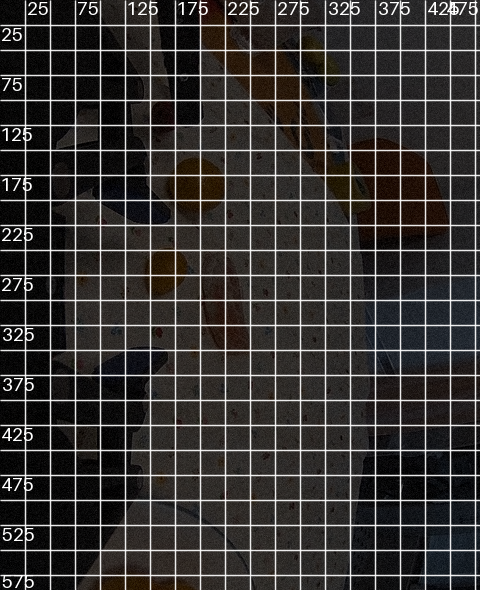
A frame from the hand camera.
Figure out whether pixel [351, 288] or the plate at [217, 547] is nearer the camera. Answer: the plate at [217, 547]
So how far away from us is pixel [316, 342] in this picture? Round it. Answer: 0.36 m
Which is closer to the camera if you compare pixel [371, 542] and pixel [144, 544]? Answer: pixel [144, 544]
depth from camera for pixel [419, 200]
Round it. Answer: 1.00 m
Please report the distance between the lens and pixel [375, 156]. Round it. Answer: 1.13 m
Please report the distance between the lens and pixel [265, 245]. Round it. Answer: 0.32 m
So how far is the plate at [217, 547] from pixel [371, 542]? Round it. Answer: 2.67 m
